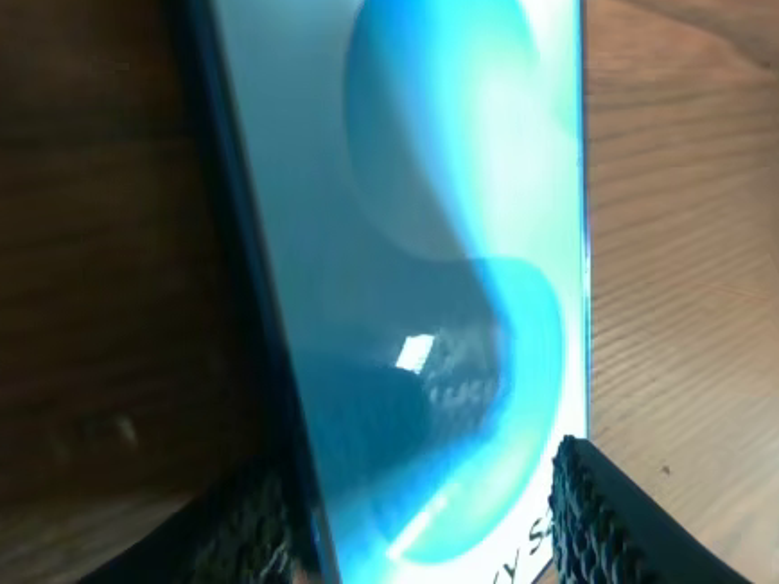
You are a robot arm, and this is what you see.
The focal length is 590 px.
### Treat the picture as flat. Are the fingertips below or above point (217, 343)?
below

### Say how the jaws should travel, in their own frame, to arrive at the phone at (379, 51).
left 0.6cm, then up 6.3cm, then forward 0.9cm

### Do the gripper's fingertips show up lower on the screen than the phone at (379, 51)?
yes

